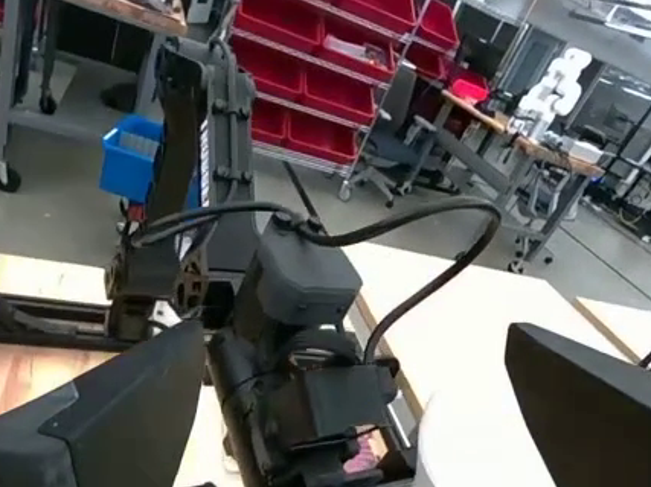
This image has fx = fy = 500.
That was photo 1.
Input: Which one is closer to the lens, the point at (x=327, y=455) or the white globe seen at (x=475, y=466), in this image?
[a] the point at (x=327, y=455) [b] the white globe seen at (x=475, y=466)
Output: b
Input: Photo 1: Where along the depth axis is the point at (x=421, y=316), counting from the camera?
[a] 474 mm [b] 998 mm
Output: b
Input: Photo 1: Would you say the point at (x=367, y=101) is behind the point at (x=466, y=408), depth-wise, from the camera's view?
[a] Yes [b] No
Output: a
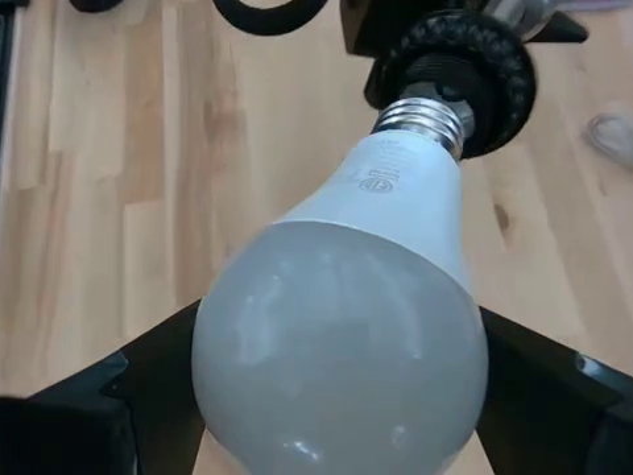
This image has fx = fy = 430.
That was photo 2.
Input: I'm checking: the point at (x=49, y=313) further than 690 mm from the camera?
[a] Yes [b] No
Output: b
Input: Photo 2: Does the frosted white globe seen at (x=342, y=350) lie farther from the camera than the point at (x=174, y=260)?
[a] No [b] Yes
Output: a
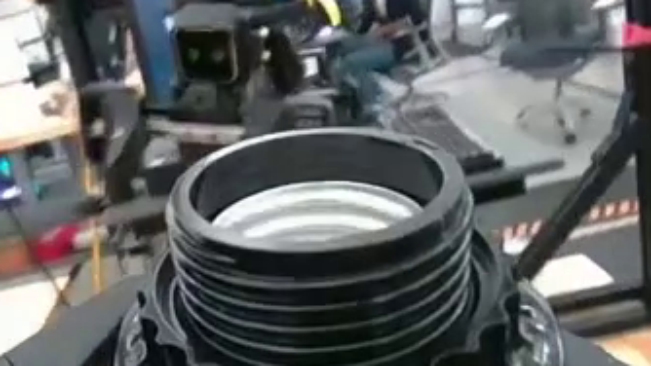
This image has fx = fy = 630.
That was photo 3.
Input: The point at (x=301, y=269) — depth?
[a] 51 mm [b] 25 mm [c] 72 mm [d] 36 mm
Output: c
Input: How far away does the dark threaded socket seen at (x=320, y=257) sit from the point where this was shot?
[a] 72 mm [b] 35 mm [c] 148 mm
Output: a
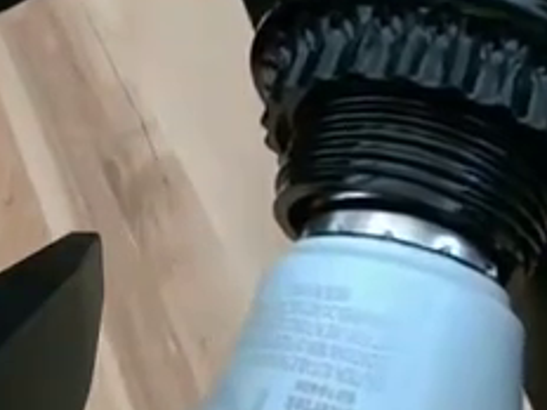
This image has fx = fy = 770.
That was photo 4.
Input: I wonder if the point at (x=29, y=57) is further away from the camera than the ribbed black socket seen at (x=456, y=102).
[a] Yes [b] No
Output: a
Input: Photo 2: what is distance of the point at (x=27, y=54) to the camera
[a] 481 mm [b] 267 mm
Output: a
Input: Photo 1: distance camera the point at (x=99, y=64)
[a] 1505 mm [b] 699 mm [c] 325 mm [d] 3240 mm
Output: d
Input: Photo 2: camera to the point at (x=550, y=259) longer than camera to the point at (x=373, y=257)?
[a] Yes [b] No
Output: a
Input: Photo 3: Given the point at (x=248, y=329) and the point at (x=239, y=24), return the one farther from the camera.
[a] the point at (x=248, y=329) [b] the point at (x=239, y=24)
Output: b
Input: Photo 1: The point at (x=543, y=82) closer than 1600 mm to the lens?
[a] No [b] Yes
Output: a
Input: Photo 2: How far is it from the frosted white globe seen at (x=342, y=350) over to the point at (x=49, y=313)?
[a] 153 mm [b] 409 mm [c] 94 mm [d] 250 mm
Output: b
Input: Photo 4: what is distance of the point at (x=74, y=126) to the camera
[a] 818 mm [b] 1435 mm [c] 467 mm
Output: c
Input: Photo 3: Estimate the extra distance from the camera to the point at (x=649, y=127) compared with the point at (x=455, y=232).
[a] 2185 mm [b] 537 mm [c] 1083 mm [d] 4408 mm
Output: b
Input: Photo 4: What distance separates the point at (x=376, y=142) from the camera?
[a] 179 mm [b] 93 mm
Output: b
